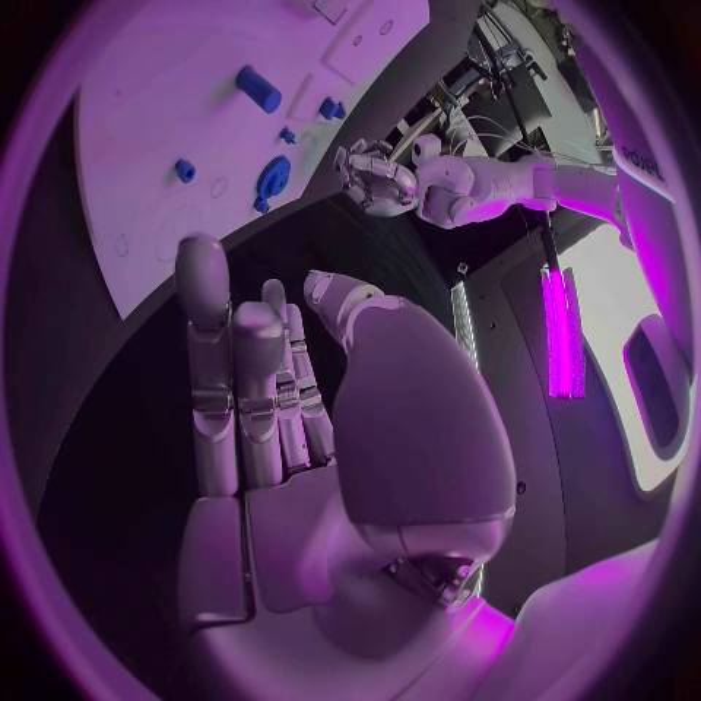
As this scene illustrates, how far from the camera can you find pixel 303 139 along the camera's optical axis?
0.221 meters

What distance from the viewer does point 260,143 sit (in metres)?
0.165

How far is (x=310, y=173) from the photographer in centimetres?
33.5

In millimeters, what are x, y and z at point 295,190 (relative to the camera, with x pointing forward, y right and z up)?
(347, -103, 265)

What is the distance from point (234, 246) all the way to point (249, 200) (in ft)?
0.309

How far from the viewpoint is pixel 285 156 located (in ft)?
0.734

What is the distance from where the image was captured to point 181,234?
158 millimetres

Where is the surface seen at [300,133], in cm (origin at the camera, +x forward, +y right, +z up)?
(20.5, -6.3, 24.2)

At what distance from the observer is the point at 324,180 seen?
1.464 ft

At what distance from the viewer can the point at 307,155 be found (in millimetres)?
270

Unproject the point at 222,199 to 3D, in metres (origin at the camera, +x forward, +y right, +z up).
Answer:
(0.183, -0.149, 0.147)

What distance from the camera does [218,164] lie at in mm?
136

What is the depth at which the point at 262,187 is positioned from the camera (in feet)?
0.733
